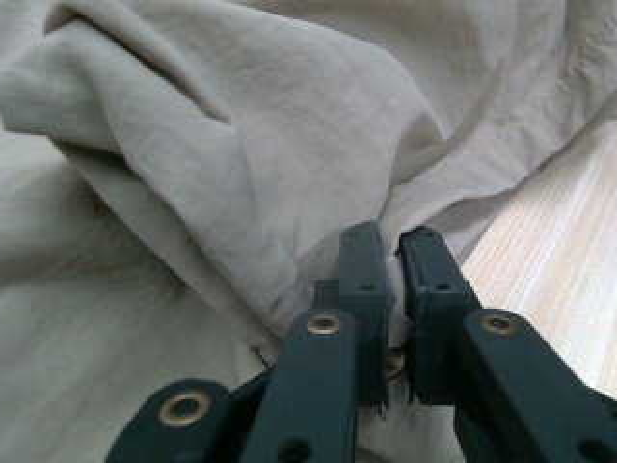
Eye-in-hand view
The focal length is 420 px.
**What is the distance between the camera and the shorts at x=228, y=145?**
0.094 meters.

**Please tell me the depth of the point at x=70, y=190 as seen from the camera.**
0.120 meters.

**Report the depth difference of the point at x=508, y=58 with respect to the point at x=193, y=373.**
0.064 meters.

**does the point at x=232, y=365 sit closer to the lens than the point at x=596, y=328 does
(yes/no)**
Yes.

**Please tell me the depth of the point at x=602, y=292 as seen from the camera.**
0.167 meters.

